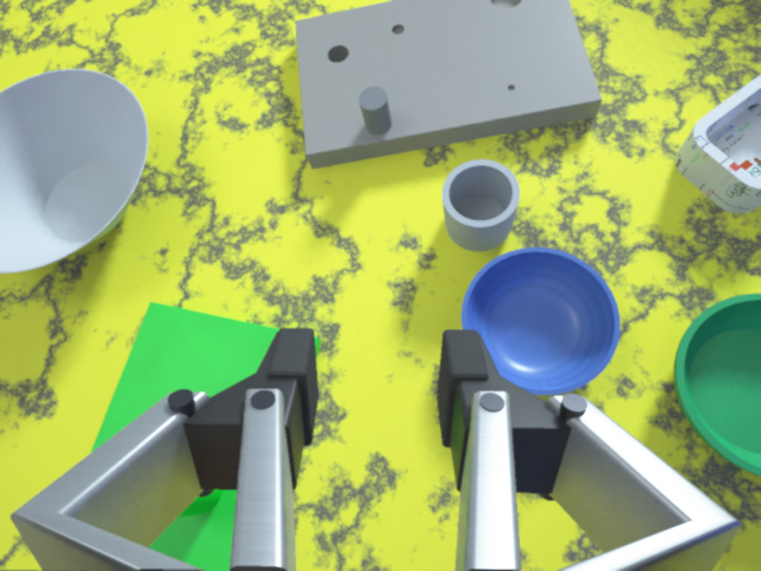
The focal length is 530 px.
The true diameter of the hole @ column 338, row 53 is 0.017 m.
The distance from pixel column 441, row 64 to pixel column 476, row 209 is 0.119 m.
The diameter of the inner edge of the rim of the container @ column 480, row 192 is 0.040 m.
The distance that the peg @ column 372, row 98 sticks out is 0.028 m.
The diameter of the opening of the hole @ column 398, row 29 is 0.010 m.
